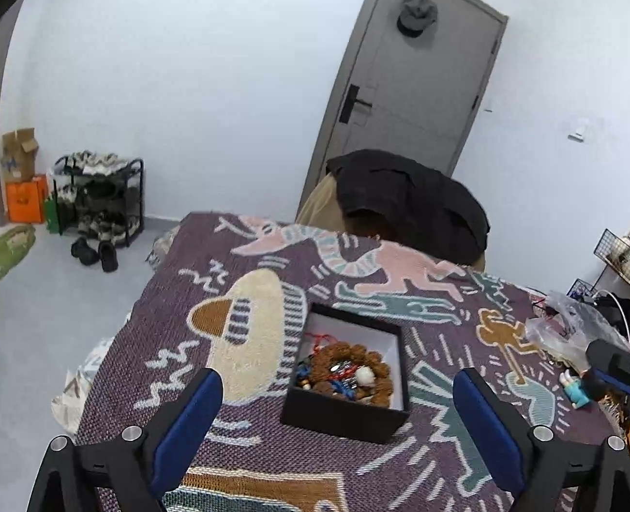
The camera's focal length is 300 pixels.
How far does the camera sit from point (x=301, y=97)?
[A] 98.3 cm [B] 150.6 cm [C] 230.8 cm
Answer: [B] 150.6 cm
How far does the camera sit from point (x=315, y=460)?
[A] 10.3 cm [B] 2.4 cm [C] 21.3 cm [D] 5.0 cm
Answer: [C] 21.3 cm
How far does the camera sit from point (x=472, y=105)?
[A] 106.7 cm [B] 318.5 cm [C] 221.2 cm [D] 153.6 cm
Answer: [D] 153.6 cm
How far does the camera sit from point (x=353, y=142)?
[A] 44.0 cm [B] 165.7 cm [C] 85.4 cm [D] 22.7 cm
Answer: [B] 165.7 cm
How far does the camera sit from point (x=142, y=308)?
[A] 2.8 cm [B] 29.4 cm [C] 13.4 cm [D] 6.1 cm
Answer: [B] 29.4 cm
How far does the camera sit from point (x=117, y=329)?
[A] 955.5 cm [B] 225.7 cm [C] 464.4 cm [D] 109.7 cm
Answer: [D] 109.7 cm
